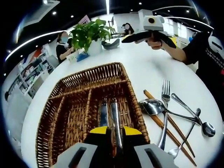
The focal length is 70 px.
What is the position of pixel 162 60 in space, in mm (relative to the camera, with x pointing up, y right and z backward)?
(149, 229, -291)

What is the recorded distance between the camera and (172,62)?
269 mm

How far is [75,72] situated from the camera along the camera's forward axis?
37.0cm

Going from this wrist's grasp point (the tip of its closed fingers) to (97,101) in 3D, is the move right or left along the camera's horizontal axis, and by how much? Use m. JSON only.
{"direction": "left", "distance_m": 0.040}

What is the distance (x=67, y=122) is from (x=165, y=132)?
218 mm

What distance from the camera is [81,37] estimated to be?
0.368 metres

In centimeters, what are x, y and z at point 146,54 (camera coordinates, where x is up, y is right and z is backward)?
(21.0, 17.3, -36.4)

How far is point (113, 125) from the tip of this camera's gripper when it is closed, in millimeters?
15

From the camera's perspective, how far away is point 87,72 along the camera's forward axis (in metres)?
0.227

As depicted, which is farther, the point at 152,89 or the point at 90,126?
the point at 152,89

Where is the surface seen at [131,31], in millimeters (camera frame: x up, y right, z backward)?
(2208, 571, -2063)

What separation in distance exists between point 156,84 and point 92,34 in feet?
1.629

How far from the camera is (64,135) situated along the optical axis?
0.116 metres

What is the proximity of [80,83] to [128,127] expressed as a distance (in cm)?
22.5

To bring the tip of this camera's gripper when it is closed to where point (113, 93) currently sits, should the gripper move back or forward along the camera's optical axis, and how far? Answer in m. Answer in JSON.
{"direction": "forward", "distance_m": 0.045}

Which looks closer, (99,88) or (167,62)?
(99,88)

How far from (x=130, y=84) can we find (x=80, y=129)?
5.59 inches

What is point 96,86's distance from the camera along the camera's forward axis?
0.154m

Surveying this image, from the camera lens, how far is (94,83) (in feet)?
0.778

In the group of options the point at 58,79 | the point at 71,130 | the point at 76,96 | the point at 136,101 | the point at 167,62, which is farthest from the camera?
the point at 58,79

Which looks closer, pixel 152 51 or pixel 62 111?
pixel 62 111

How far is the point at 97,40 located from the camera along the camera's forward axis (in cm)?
45.8

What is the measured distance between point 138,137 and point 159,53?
482 millimetres

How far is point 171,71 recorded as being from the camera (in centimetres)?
22.1

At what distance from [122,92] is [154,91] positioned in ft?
0.293

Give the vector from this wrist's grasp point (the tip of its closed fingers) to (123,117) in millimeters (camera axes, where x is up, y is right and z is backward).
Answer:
(-3, 16, -18)

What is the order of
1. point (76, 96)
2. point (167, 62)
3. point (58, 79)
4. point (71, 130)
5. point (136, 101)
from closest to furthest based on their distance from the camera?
point (136, 101)
point (71, 130)
point (76, 96)
point (167, 62)
point (58, 79)
